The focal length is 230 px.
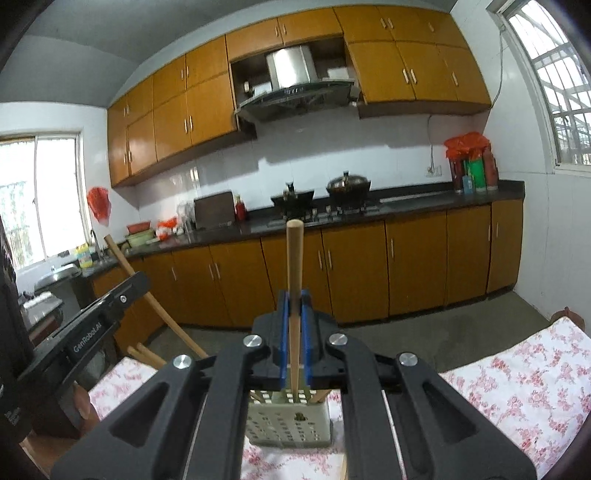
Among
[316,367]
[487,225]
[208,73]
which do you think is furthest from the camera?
[208,73]

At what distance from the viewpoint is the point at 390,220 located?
1242 millimetres

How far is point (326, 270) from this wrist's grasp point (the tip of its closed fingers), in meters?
1.282

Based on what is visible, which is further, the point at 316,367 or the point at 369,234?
the point at 369,234

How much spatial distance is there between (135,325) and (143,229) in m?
1.032

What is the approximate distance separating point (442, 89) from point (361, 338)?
1861mm

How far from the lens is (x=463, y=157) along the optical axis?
1361 mm

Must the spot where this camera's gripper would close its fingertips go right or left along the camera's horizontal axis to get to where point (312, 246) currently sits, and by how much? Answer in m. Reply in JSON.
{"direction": "right", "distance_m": 0.111}

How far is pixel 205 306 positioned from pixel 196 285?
183 mm

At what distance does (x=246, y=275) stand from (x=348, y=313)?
726 mm

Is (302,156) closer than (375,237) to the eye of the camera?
No

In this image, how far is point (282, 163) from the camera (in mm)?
1833

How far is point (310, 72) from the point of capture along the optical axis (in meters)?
1.322

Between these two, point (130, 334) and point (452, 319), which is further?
point (130, 334)

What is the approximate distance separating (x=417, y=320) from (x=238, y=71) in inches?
93.30

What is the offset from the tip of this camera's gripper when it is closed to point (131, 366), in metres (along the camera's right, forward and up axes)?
(-0.453, 0.307, -0.311)

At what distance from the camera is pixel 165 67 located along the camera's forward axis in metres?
1.391

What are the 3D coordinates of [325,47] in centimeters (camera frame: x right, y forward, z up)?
(25.4, 131.8, 155.3)

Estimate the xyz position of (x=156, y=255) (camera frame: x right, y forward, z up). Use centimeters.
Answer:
(-112.2, 161.5, -11.7)

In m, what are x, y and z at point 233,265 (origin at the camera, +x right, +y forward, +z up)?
(-0.407, 1.491, -0.166)

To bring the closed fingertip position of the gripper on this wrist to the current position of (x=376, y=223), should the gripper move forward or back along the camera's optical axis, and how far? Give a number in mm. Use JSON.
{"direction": "forward", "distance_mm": 1134}

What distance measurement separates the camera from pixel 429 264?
1253 millimetres

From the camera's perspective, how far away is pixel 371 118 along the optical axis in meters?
1.606

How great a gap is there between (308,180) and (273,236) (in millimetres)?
687

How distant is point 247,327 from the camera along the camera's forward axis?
162.2 cm

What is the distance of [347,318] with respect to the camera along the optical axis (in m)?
1.455

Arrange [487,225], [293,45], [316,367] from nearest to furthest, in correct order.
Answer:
[316,367] → [487,225] → [293,45]
